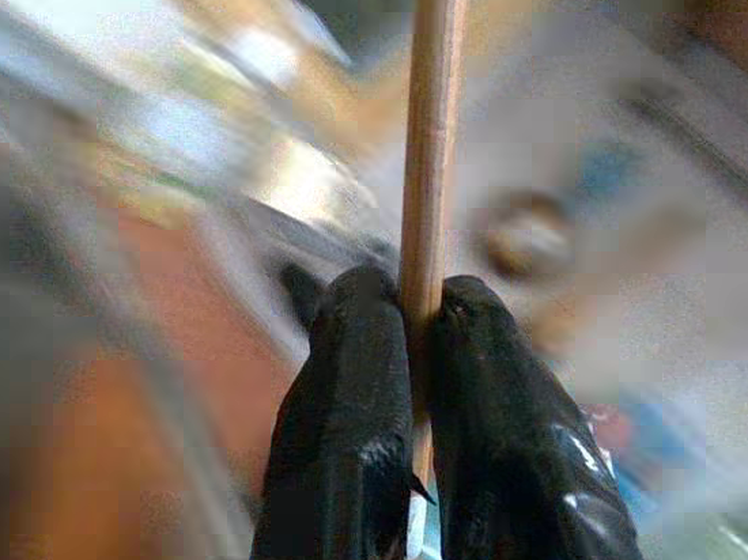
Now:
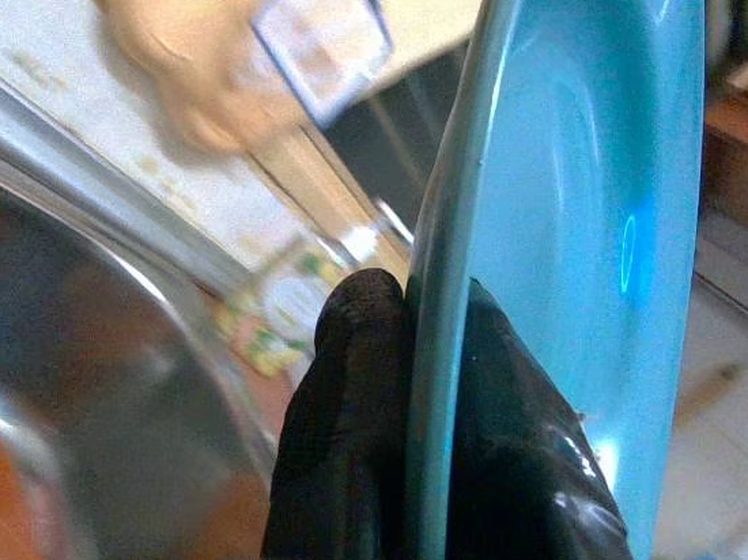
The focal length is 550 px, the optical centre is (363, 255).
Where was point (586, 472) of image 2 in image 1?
on the gripper
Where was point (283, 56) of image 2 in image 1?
out of view
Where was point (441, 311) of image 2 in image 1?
moved
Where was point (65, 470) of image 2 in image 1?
out of view
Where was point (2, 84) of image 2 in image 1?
out of view
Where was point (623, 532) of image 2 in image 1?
on the gripper
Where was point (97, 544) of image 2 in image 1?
out of view
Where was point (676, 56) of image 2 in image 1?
out of view
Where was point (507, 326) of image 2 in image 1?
on the gripper
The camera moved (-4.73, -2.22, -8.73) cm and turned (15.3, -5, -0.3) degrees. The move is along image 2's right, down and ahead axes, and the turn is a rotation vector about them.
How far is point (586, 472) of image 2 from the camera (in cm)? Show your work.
Same point in image 1: it moves with the camera, so can't triangulate
Depth by eye ≈ 6.0 cm
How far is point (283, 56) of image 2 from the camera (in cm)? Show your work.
Same point in image 1: out of view, so can't triangulate
Depth by eye ≈ 39.8 cm
